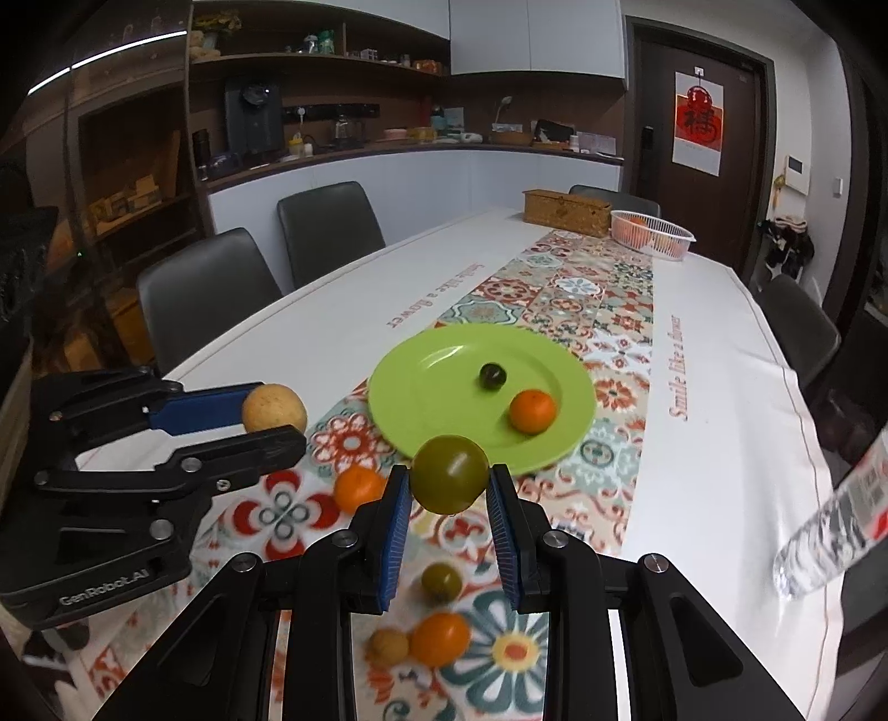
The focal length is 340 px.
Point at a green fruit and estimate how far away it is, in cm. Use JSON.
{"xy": [450, 472], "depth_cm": 11.1}
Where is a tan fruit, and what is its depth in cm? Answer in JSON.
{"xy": [273, 408], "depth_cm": 11.9}
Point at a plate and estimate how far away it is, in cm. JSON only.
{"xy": [428, 389], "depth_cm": 34.7}
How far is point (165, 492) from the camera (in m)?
0.067
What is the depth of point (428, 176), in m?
1.485
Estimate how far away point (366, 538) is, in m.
0.080
